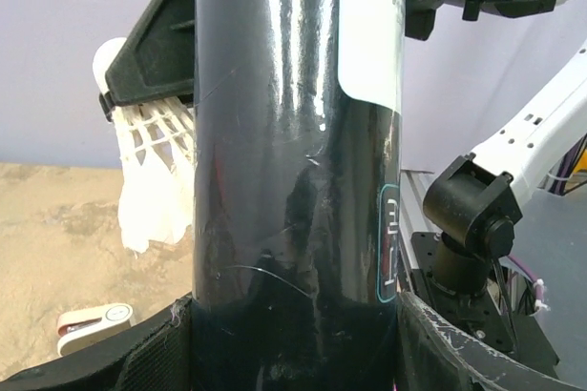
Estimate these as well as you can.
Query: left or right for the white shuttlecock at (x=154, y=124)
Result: Left.
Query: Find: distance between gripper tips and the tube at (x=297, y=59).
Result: 3.3 inches.
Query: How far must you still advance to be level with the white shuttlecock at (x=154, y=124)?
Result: 2.3 inches.
